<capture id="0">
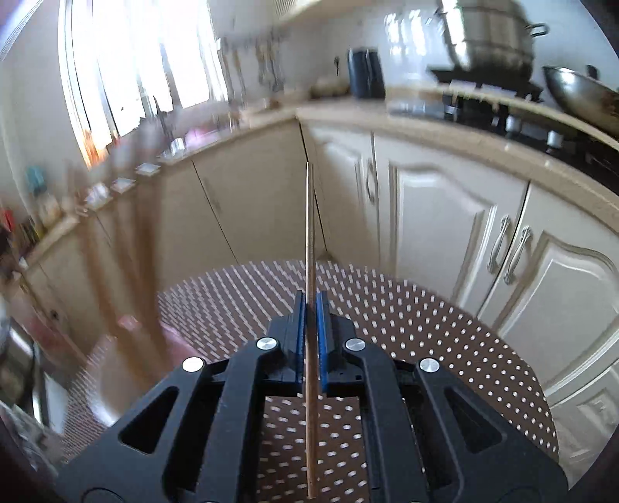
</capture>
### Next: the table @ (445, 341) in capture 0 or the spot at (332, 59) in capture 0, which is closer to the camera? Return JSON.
{"result": "table @ (445, 341) in capture 0"}

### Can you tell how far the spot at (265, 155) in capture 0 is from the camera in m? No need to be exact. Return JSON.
{"result_m": 0.87}

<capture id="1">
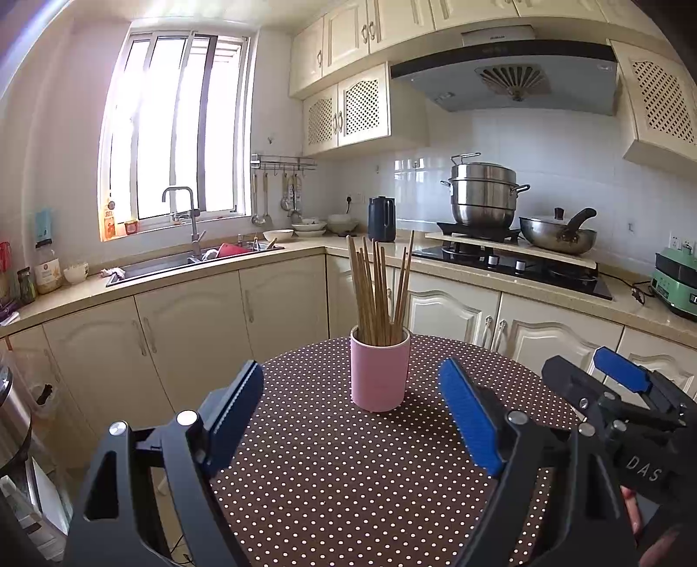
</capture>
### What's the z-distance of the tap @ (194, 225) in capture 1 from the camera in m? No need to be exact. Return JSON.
{"result_m": 1.17}

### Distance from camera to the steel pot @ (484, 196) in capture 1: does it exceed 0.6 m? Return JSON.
{"result": true}

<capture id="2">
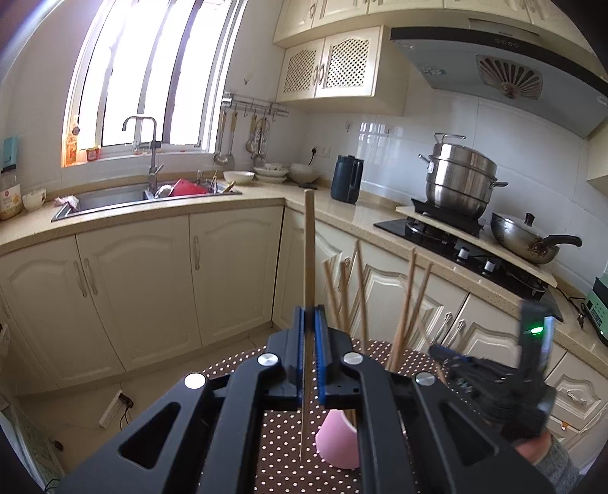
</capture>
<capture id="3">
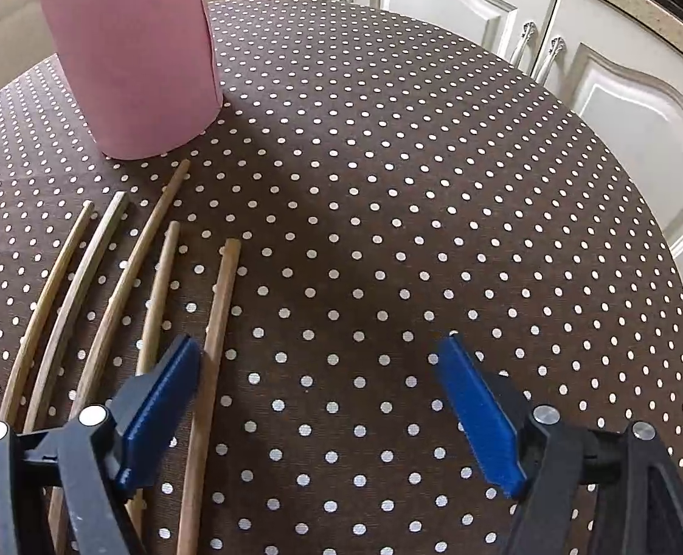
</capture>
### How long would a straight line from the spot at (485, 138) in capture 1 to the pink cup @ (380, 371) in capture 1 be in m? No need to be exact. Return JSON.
{"result_m": 1.31}

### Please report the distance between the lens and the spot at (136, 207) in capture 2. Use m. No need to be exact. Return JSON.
{"result_m": 0.63}

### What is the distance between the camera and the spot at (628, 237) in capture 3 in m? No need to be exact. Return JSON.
{"result_m": 0.16}

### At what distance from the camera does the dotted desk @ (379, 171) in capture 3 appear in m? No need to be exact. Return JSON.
{"result_m": 0.17}

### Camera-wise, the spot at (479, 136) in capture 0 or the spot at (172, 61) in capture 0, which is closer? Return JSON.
{"result": "spot at (479, 136) in capture 0"}

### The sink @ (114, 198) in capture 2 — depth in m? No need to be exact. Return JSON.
{"result_m": 0.85}

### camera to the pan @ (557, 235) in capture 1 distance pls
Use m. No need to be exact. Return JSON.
{"result_m": 0.65}

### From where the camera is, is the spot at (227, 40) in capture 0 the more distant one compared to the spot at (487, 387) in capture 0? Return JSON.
{"result": true}

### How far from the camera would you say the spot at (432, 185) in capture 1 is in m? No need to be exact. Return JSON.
{"result_m": 1.40}

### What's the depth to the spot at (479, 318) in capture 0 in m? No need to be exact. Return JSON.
{"result_m": 0.48}

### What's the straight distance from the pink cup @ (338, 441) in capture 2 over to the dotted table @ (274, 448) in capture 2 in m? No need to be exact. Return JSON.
{"result_m": 0.09}

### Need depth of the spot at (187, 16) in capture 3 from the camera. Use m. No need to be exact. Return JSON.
{"result_m": 0.12}

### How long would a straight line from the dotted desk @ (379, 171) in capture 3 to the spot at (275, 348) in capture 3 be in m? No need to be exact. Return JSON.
{"result_m": 0.09}

